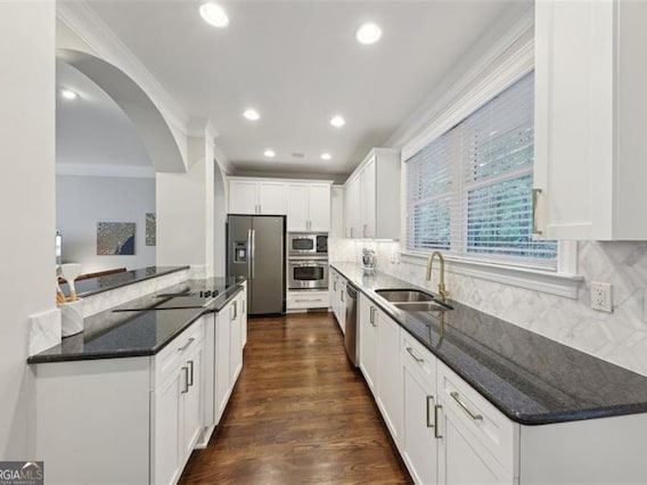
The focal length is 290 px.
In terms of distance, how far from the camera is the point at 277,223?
502 cm

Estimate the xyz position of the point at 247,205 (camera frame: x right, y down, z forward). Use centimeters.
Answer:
(-131, -65, 512)

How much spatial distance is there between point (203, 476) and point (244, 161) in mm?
4327

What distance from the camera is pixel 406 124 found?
123 inches

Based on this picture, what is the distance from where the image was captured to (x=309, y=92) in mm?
2583

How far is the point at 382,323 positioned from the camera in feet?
6.77

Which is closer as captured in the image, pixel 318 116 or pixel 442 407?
pixel 442 407

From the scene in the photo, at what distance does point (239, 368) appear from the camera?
279 centimetres

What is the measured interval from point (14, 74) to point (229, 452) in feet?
7.11

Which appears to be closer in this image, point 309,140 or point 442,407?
point 442,407

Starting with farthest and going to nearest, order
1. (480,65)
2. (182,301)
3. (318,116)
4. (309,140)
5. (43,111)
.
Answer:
(309,140) > (318,116) > (182,301) > (480,65) > (43,111)

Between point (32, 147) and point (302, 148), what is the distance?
3.35m

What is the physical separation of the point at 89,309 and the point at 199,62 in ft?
6.06

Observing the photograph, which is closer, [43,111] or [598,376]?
[598,376]

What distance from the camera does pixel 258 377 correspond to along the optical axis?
2848 millimetres

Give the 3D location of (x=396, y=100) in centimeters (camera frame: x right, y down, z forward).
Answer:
(70, -133, 267)

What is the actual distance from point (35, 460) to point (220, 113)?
2916 mm

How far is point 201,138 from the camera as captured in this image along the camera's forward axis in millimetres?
3338

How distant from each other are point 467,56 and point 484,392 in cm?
209

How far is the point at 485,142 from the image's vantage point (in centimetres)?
185

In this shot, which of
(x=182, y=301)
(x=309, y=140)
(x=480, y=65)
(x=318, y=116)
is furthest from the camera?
(x=309, y=140)

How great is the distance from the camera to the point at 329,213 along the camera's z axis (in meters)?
5.31

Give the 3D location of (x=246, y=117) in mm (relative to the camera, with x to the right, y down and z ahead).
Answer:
(-828, -1359, 3182)
